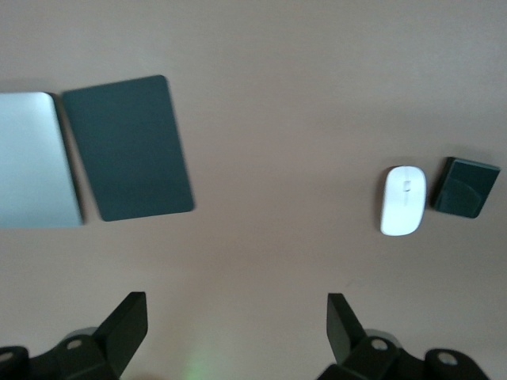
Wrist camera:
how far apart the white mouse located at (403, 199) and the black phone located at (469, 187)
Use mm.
Somewhere around 102 mm.

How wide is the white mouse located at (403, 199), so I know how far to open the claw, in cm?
Approximately 6.2 cm.

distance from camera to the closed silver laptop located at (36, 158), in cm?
It's roughly 46.2 cm from the lens.

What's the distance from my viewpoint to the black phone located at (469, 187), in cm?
That's 45.4 cm.

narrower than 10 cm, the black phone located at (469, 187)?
Yep.

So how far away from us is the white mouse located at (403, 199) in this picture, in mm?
It's about 450 mm away.

